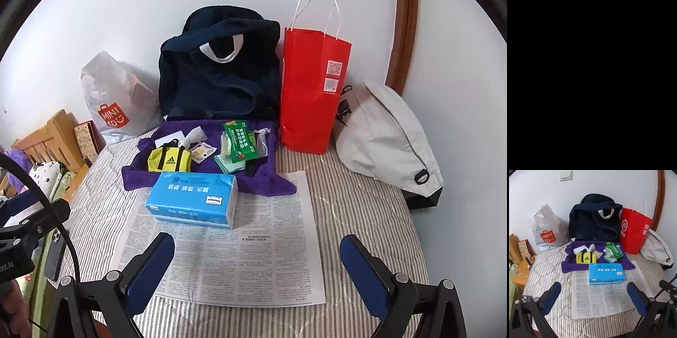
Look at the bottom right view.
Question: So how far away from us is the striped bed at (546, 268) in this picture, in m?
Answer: About 0.392 m

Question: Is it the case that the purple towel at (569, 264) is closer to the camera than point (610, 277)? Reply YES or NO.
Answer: NO

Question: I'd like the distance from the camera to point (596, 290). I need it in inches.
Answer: About 12.4 in

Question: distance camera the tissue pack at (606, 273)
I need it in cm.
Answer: About 31.5 cm

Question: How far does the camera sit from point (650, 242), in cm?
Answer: About 44.1 cm

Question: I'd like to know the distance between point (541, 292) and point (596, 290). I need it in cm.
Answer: About 26.5 cm

